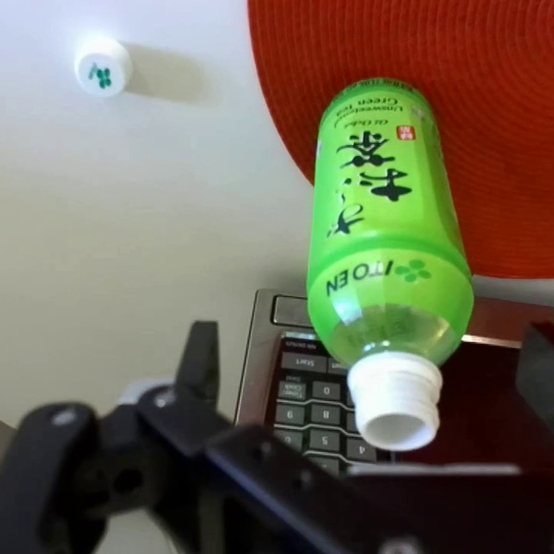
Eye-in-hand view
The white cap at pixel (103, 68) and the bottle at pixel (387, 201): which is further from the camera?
The white cap.
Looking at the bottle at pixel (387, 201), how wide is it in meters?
0.06 m.
